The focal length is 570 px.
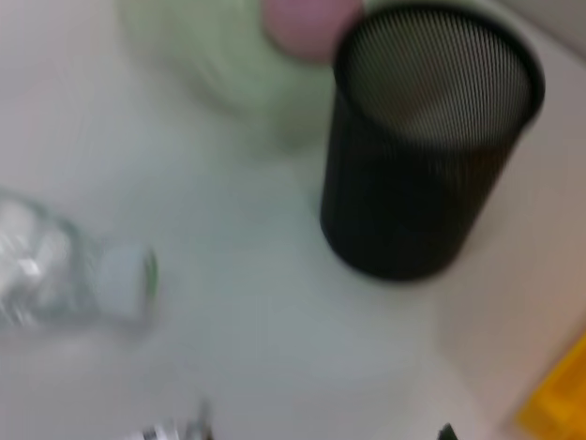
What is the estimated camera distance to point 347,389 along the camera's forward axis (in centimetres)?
26.9

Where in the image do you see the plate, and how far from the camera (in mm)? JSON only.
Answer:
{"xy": [208, 65], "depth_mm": 383}

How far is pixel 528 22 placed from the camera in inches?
16.91

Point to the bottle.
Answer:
[58, 266]

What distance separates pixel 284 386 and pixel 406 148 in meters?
0.13

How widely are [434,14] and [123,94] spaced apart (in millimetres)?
216

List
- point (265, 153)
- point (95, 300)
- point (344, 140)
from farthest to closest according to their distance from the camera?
1. point (265, 153)
2. point (95, 300)
3. point (344, 140)

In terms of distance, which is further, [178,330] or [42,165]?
[42,165]

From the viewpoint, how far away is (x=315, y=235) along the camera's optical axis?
320 millimetres

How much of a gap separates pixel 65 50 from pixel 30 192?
0.416ft

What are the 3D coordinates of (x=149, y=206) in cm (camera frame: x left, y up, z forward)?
(8.2, 0.7, 32.5)

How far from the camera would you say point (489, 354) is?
283 millimetres

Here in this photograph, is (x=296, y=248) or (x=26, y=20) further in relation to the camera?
(x=26, y=20)

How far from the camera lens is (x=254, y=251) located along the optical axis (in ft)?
1.02

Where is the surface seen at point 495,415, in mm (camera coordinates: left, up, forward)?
(-94, -91, 265)

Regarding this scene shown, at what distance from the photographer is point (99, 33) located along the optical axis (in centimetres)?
41.1

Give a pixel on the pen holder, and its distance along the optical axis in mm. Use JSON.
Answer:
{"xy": [428, 174], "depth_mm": 225}

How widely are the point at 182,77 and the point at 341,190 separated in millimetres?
181

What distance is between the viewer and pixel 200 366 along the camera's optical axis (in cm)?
27.3

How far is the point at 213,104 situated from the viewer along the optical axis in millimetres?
377
